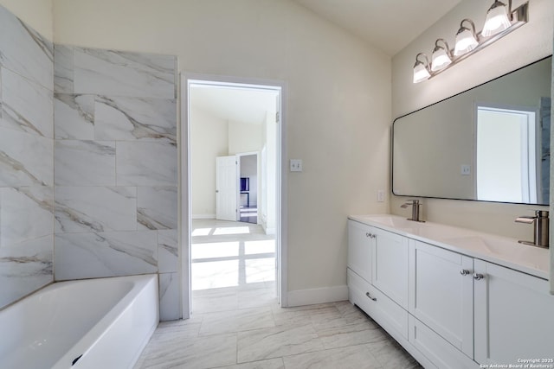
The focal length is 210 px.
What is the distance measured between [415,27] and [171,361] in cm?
314

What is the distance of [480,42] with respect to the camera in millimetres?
1360

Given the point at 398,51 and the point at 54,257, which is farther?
the point at 398,51

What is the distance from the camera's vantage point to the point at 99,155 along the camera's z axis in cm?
165

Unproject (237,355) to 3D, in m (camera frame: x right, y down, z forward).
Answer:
(-0.26, 1.15, 1.41)

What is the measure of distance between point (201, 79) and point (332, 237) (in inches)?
72.9

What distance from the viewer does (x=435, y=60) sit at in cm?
160

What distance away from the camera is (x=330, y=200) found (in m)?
2.03

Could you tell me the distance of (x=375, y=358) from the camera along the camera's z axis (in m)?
1.39

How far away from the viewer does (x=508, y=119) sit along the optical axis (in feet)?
4.08

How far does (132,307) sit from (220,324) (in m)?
0.70

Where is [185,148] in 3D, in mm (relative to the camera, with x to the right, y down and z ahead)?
(-770, -306, 1769)

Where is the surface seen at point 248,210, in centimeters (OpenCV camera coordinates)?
(-119, 106, 859)

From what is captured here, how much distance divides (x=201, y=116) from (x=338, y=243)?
19.3ft

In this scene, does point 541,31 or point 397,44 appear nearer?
point 541,31

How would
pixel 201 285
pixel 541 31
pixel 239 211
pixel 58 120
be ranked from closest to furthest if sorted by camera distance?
pixel 541 31 < pixel 58 120 < pixel 201 285 < pixel 239 211

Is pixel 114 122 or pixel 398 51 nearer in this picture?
pixel 114 122

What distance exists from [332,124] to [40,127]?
2.29 meters

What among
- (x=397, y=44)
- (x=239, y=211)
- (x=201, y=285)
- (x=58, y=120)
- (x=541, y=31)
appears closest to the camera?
(x=541, y=31)

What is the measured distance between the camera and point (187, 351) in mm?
1447

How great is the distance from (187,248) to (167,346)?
0.67 meters

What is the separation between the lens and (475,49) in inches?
54.8

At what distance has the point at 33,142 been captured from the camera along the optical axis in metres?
1.44
